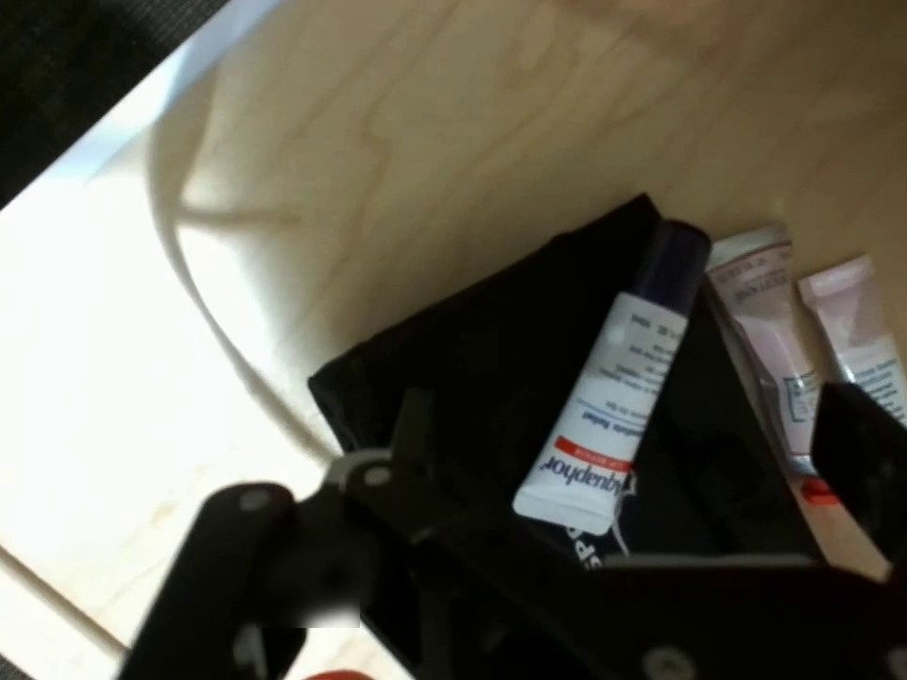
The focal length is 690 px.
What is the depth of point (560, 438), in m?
0.17
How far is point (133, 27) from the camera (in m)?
0.81
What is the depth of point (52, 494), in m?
0.18
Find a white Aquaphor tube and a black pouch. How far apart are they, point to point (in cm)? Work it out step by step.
White Aquaphor tube: at (607, 407), depth ≈ 17.4 cm
Black pouch: at (498, 312), depth ≈ 18.1 cm
Difference across the image ≈ 3.7 cm
Depth difference = 18.1 - 17.4 = 0.7 cm
Distance = √(difference across the image² + depth difference²) = √(3.7² + 0.7²) = 3.8 cm
